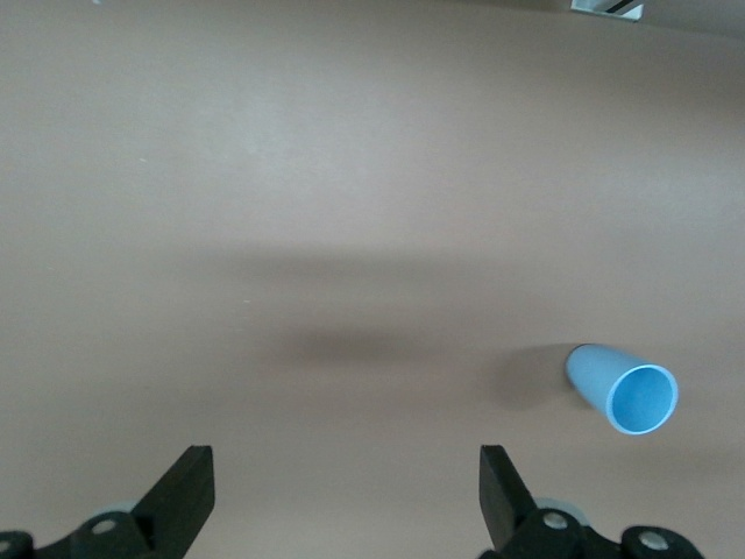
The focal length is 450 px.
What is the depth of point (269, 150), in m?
0.468
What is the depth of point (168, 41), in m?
0.438
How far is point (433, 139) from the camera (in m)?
0.486
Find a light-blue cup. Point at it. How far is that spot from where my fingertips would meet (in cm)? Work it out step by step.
Where the fingertips would meet: pixel (347, 455), depth ≈ 16.4 cm
Light-blue cup: pixel (630, 389), depth ≈ 49.6 cm
Ahead = object depth - fingertip depth = 49.6 - 16.4 = 33.2 cm
Right of the fingertips ≈ 29.2 cm
Down from the fingertips ≈ 5.4 cm
Total distance = sqrt(ahead^2 + right^2 + down^2) = sqrt(33.2^2 + 29.2^2 + 5.4^2) = 44.5 cm
